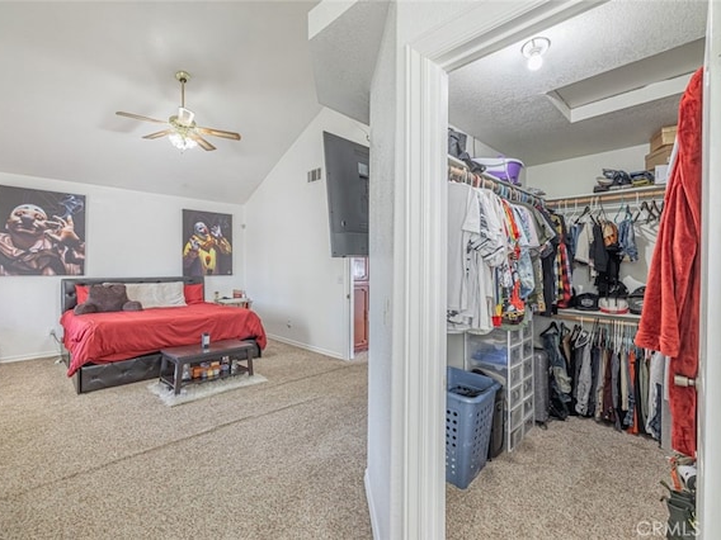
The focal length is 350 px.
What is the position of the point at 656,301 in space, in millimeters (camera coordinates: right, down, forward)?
(935, 98, 1071)

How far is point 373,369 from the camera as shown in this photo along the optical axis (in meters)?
1.79

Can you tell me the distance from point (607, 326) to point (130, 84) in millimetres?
4988

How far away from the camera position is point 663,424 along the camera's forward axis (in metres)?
2.24

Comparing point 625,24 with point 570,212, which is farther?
point 570,212

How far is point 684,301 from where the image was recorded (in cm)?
94

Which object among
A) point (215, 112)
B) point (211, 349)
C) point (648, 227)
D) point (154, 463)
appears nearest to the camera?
point (154, 463)

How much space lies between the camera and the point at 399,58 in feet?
4.03

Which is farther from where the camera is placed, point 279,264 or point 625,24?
point 279,264

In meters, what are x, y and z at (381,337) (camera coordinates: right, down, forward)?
(0.10, 0.31, 1.59)

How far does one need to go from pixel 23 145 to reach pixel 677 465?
20.1 ft

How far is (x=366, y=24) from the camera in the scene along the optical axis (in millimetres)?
1437

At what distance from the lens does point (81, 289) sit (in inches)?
187

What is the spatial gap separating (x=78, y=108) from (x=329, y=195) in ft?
12.1

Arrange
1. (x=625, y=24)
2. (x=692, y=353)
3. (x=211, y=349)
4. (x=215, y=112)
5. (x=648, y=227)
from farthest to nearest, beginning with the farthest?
1. (x=215, y=112)
2. (x=211, y=349)
3. (x=648, y=227)
4. (x=625, y=24)
5. (x=692, y=353)

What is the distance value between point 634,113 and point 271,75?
3.48m

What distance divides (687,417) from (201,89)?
15.2 ft

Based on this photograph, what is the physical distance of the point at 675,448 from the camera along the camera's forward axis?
1026mm

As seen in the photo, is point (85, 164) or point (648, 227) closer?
point (648, 227)

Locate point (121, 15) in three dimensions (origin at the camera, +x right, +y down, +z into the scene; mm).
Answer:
(-2005, -2137, 2975)

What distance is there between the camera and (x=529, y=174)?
3.53 meters

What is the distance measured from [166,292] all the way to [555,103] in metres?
5.32

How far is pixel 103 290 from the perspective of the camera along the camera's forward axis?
4.69 m
